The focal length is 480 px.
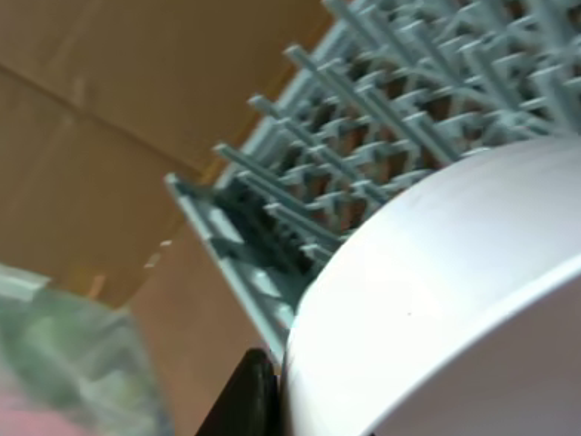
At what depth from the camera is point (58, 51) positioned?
1.431ft

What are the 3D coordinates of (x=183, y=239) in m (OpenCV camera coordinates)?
(-0.131, 0.026, 0.582)

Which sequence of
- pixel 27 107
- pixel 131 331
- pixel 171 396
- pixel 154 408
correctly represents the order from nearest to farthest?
pixel 27 107 < pixel 171 396 < pixel 131 331 < pixel 154 408

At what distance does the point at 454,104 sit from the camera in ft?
1.217

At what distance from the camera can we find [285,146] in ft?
1.594

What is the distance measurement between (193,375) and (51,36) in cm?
35.1

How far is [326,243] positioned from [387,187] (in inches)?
2.61

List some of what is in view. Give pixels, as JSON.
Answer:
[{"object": "bowl", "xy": [537, 307]}]

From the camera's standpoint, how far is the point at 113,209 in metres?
0.550

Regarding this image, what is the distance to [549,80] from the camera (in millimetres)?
309

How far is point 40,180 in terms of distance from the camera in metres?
0.491

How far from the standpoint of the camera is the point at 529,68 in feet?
1.115

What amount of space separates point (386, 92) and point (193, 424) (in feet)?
1.178

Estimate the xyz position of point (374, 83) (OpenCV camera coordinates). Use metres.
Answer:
(0.075, -0.122, 0.436)

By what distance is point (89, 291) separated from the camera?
0.590m

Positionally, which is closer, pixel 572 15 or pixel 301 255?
pixel 572 15

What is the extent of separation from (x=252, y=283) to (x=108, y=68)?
27.8 centimetres

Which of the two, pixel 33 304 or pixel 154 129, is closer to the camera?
pixel 154 129
